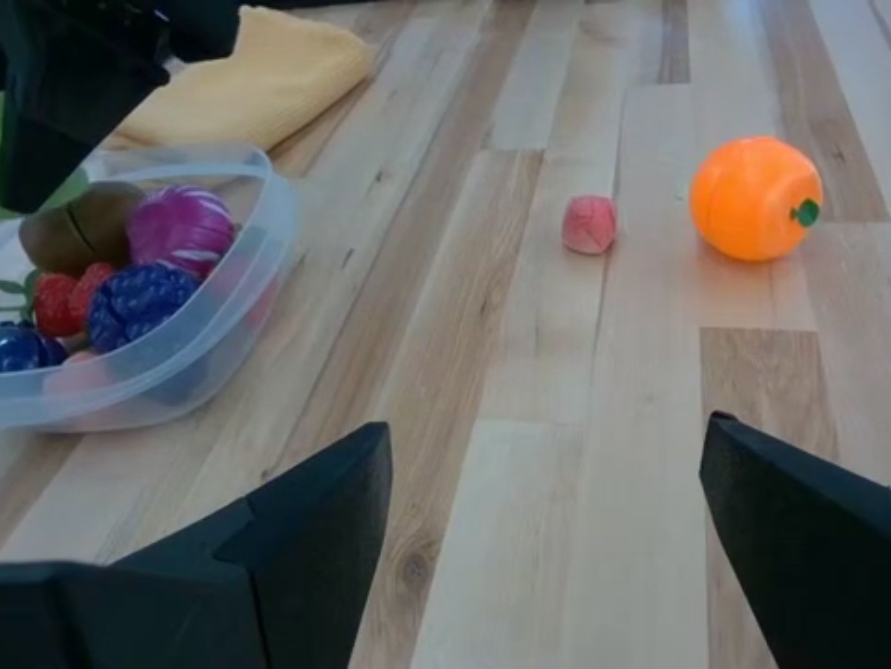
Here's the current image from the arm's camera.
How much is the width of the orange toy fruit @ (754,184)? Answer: about 5 cm
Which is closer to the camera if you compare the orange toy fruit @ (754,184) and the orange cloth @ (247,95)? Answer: the orange toy fruit
